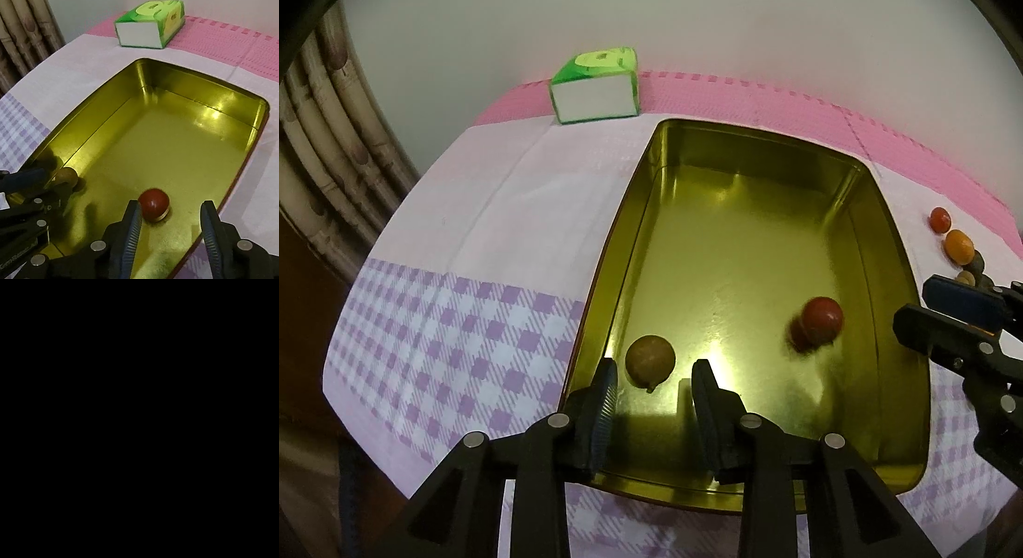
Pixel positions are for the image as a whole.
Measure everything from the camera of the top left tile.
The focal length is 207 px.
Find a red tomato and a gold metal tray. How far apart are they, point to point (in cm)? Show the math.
Red tomato: at (154, 204), depth ≈ 16.8 cm
Gold metal tray: at (205, 100), depth ≈ 24.2 cm
Offset across the image ≈ 12.0 cm
Depth offset = 24.2 - 16.8 = 7.4 cm
Distance = √(offset across the image² + depth offset²) = √(12.0² + 7.4²) = 14.1 cm
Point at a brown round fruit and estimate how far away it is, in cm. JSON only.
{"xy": [67, 176], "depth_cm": 19.5}
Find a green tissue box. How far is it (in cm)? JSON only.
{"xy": [152, 23], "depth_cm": 30.4}
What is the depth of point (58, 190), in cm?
16.3
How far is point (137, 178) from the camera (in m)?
0.208
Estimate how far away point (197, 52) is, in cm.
32.8
